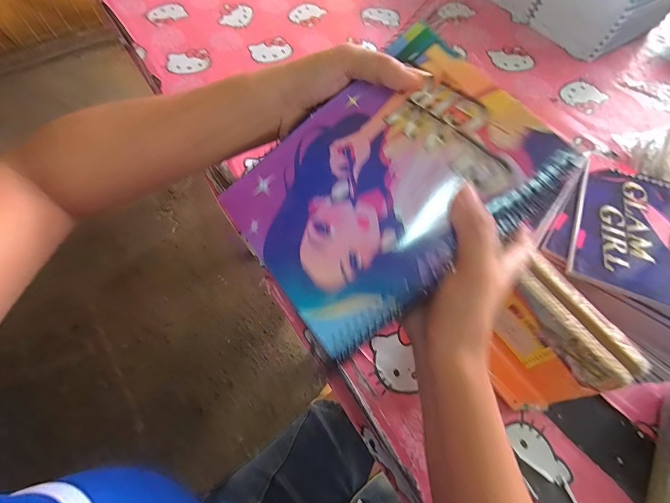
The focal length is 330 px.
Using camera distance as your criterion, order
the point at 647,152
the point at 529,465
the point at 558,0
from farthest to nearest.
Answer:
1. the point at 558,0
2. the point at 647,152
3. the point at 529,465

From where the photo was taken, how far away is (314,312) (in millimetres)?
232

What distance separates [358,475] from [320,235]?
1.198 feet

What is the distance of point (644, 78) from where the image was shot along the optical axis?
0.612 metres

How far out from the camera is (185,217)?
1.509 metres

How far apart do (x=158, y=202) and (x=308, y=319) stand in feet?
4.845

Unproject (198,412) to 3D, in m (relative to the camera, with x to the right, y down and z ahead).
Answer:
(-0.466, 0.547, 1.130)

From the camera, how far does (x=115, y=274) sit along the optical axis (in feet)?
4.417

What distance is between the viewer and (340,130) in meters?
0.245

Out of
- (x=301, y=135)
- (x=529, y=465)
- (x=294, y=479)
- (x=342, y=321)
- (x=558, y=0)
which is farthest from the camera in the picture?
(x=558, y=0)

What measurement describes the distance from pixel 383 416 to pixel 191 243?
1.326 meters

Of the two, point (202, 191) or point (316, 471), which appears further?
point (202, 191)

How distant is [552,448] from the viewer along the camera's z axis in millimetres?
327

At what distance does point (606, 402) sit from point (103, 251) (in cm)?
156.9

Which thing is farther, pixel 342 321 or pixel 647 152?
pixel 647 152

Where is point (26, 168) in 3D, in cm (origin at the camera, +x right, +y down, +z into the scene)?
(-22.0, -5.9, 23.7)

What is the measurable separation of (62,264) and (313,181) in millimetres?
1459

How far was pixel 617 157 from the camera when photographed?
508mm

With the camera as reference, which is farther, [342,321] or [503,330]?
[503,330]

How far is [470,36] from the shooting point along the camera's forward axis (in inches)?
26.12

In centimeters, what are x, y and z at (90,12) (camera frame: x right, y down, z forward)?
(-86.4, -84.2, 117.2)

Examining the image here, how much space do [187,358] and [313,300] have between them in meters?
1.161

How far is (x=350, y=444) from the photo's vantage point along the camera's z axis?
17.72 inches
